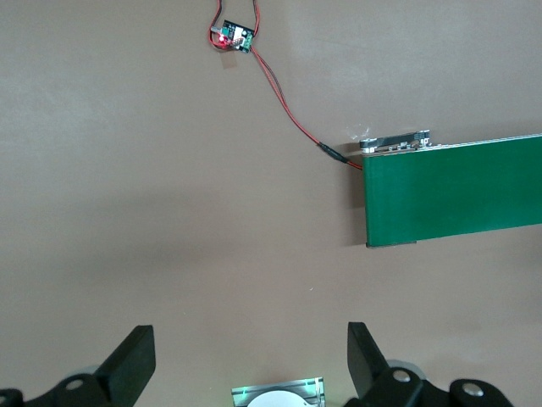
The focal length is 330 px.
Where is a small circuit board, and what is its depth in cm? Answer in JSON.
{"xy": [240, 36], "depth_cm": 51.0}
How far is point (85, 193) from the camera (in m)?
0.572
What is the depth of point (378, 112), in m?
0.558
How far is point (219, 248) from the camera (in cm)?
60.9
